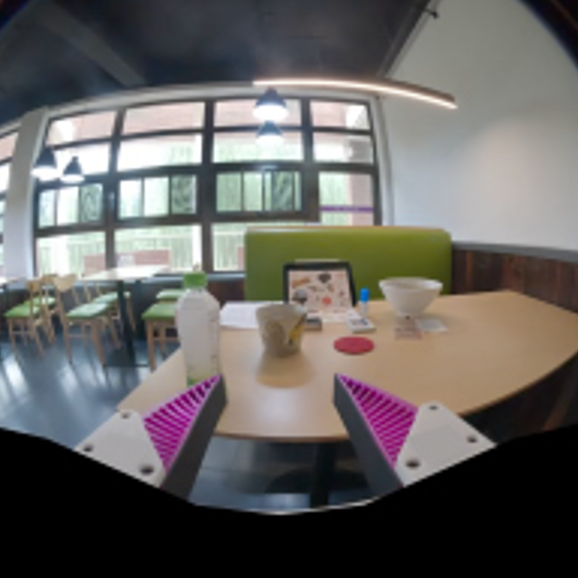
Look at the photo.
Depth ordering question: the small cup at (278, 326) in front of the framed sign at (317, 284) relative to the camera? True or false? True.
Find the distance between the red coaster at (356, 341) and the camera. Its depth is about 56.7cm.
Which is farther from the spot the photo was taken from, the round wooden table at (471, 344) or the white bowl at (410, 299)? The white bowl is the farther one.
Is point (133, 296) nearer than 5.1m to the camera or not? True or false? True.
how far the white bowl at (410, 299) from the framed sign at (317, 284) Estimated: 34.9cm.
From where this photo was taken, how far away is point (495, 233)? The depth is 133.4cm.
